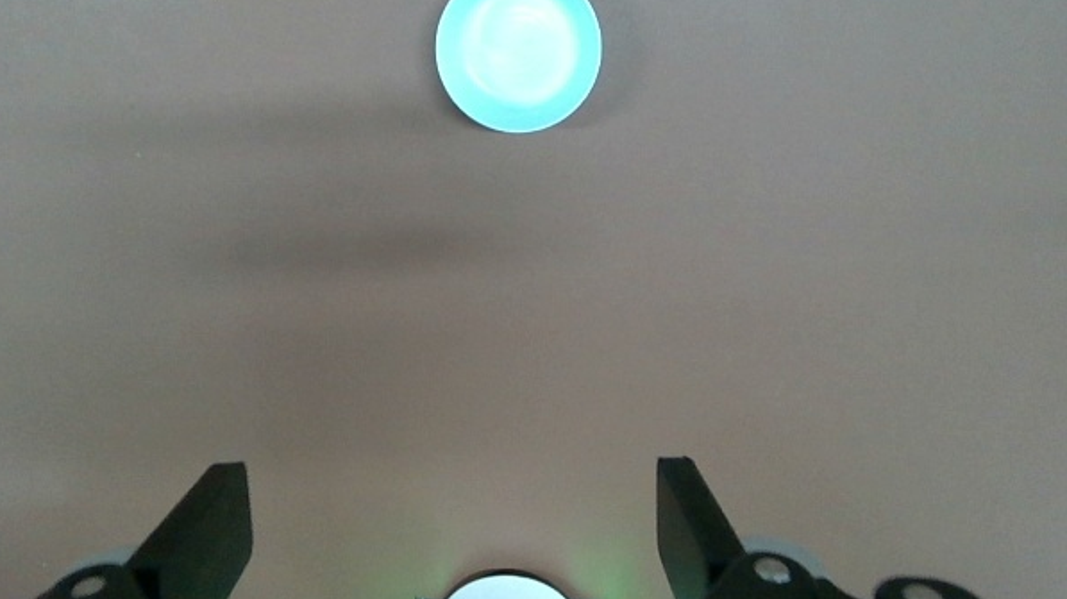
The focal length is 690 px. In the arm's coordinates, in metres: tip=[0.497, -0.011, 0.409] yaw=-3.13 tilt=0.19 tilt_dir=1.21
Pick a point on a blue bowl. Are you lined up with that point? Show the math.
Blue bowl: pixel (517, 36)
Where the gripper would land: (515, 147)
Error right in the image ≈ 0.001 m
Error up in the image ≈ 0.087 m
Image right, in the arm's axes = (cos(yaw), sin(yaw)) = (cos(-3.13), sin(-3.13)) = (-1.000, -0.012)
Image up, in the arm's axes = (-sin(yaw), cos(yaw)) = (0.012, -1.000)
Move = error right × image right + error up × image up = 0.001 × (-1.000, -0.012) + 0.087 × (0.012, -1.000) = (0.000, -0.087) m
New position = tip + move = (0.497, -0.011) + (0.000, -0.087) = (0.497, -0.098) m
Distance to move = √(0.000² + (-0.087)²) = 0.087 m
Lined up (within 0.02 m)? 0.087 ≥ 0.02, so no
